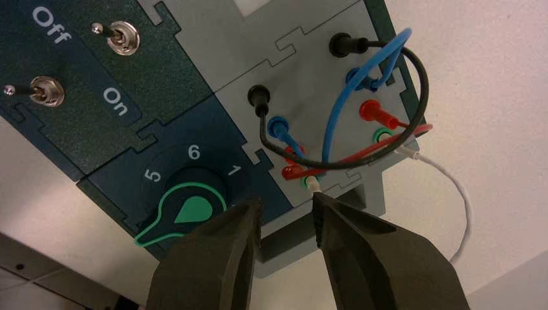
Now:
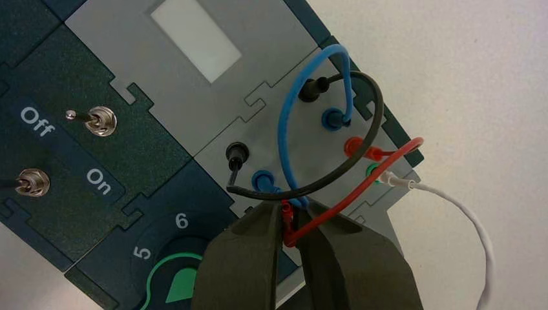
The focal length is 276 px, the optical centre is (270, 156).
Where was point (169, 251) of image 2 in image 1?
[181, 179]
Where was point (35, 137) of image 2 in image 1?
[49, 43]
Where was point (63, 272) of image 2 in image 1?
[75, 182]
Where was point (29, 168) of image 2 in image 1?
[42, 76]
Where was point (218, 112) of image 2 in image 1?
[246, 51]
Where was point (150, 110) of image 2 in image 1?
[176, 36]
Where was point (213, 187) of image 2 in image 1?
[229, 125]
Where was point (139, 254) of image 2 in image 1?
[150, 177]
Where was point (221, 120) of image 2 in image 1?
[248, 60]
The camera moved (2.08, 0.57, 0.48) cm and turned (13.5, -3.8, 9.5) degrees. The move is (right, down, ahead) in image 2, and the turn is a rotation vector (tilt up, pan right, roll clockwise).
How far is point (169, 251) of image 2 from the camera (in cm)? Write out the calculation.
Same point in image 1: (181, 179)
Lens distortion: small
With the camera's turn undone = (181, 179) rotated by (-13.5, 3.8, -9.5) degrees = (207, 259)
Parallax in x = 207 - 169 = 38 px
Pixels from centre = 207 - 270 = -63 px
Depth = (focal length * move right - pixels from centre * move ahead) / parallax = (276 * 2.08 - (-63) * 0.48) / 38 = (574.08 - (-30.24)) / 38 = 604.32 / 38 = 15.9 cm
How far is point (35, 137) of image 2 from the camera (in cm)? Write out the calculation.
Same point in image 1: (49, 43)
Lens distortion: small
With the camera's turn undone = (49, 43) rotated by (-13.5, 3.8, -9.5) degrees = (78, 149)
Parallax in x = 78 - 35 = 43 px
Pixels from centre = 78 - 270 = -192 px
Depth = (focal length * move right - pixels from centre * move ahead) / parallax = (276 * 2.08 - (-192) * 0.48) / 43 = (574.08 - (-92.16)) / 43 = 666.24 / 43 = 15.5 cm
